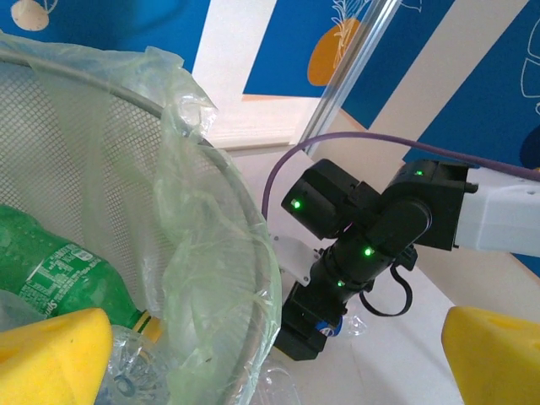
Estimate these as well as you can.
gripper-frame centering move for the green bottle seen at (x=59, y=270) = 14.8 centimeters to the left, then 6.9 centimeters down.
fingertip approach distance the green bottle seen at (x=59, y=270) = 11.4 centimeters.
